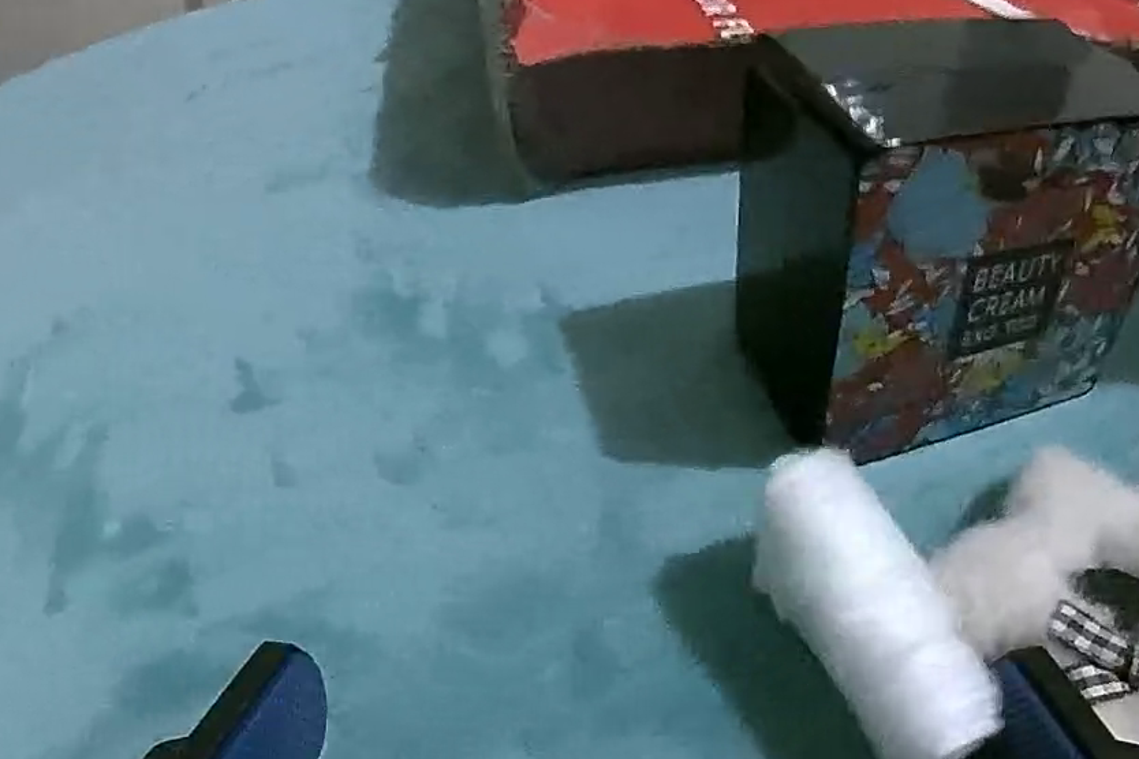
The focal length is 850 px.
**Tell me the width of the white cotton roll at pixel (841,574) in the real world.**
Approx. 0.018 m

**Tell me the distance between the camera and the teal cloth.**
Approx. 0.173 m

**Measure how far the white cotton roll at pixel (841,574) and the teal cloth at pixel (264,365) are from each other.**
Approx. 0.133 m

